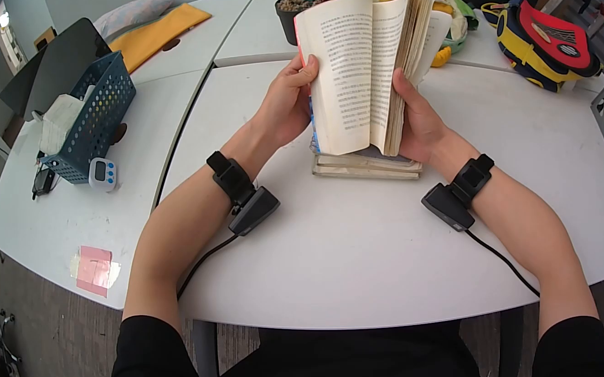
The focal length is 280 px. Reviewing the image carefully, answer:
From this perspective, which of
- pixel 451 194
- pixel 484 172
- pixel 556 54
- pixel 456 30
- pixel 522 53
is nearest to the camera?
pixel 484 172

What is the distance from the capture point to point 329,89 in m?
0.331

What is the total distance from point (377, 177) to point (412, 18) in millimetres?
213

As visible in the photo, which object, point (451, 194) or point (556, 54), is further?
point (556, 54)

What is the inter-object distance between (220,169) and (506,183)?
1.142 feet

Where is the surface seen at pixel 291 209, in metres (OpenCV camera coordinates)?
(-0.014, 0.028, 0.382)

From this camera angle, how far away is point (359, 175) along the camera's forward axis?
375 mm

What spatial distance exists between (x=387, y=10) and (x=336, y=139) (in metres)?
0.203

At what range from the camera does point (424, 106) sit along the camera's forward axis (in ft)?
0.968

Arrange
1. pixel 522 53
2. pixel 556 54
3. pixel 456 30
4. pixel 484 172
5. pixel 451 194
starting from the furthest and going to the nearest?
pixel 456 30 > pixel 522 53 > pixel 556 54 > pixel 451 194 > pixel 484 172

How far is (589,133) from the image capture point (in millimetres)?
356

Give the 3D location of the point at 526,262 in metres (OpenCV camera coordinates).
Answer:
(0.270, 0.096, 0.254)

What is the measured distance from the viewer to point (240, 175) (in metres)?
0.340

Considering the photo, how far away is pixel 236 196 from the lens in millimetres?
346

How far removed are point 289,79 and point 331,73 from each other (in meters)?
0.053

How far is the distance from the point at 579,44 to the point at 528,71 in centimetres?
19.3

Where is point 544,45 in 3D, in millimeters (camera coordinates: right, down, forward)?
(487, -317, 364)

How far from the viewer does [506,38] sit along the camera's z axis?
1.430ft

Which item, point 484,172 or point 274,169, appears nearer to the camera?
point 484,172

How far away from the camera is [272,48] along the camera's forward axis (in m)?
0.552

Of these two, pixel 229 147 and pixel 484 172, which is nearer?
pixel 484 172

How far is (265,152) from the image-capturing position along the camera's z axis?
359mm

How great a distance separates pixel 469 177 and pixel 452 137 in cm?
5.6
